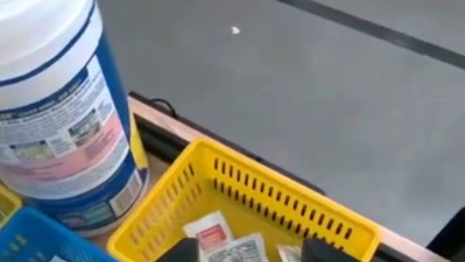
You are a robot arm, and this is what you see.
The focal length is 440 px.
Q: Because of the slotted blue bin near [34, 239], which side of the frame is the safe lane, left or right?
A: Right
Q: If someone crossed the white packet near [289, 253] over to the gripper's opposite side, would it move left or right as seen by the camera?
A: Left
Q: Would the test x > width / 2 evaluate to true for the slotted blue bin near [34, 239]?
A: No
